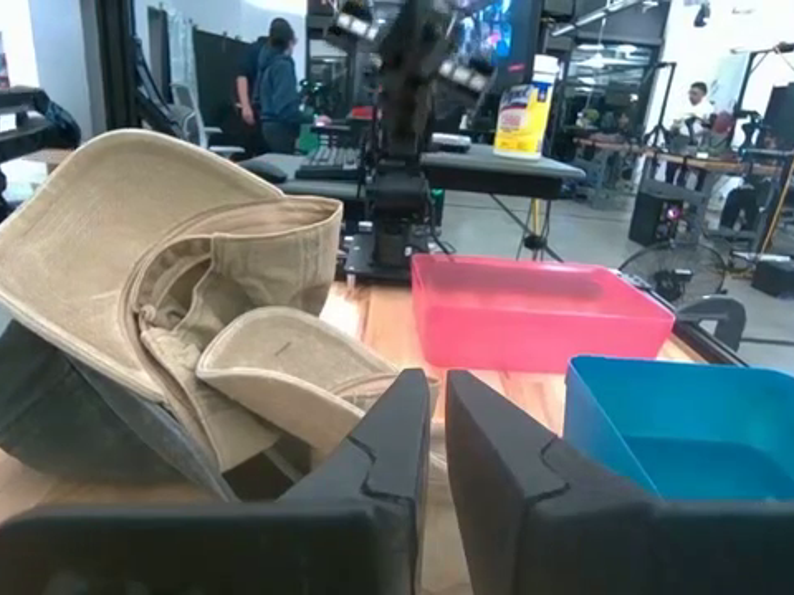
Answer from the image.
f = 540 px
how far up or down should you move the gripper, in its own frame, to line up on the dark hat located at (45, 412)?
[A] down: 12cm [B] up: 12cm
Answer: A
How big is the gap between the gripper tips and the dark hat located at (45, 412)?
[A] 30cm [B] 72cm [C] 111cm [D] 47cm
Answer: A
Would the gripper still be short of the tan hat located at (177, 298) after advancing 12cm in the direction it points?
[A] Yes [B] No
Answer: A
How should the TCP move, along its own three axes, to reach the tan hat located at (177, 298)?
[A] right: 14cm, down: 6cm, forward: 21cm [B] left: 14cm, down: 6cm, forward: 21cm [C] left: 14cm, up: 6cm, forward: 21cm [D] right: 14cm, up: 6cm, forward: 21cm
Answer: B
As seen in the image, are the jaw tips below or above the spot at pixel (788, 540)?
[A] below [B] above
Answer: B
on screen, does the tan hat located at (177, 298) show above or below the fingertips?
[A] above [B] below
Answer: A
